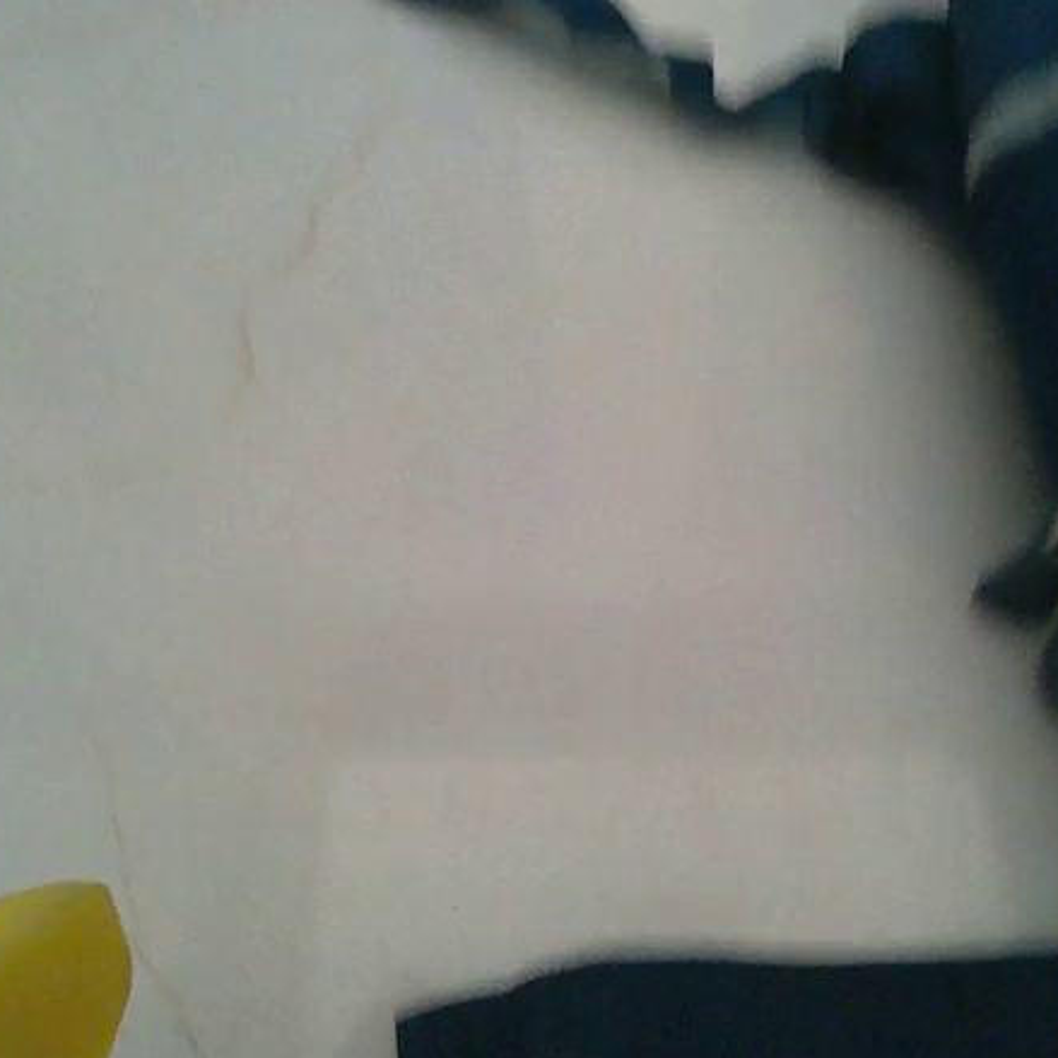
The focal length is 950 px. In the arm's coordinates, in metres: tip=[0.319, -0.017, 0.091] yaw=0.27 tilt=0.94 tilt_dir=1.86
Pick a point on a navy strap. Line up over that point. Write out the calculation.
Navy strap: pixel (753, 1049)
Where the gripper would land: (618, 978)
Gap right in the picture ≈ 0.021 m
Gap up in the picture ≈ -0.011 m
Picture right, in the arm's axes = (cos(yaw), sin(yaw)) = (cos(0.27), sin(0.27)) = (0.964, 0.267)
Picture up, in the arm's axes = (-sin(yaw), cos(yaw)) = (-0.267, 0.964)
Move = gap right · picture right + gap up · picture up = 0.021 · (0.964, 0.267) + (-0.011) · (-0.267, 0.964) = (0.023, -0.005) m
New position = tip + move = (0.319, -0.017) + (0.023, -0.005) = (0.342, -0.022) m
Length of the move = √(0.023² + (-0.005)²) = 0.024 m
Lined up to begin with (within 0.02 m)? 0.024 ≥ 0.02, so no
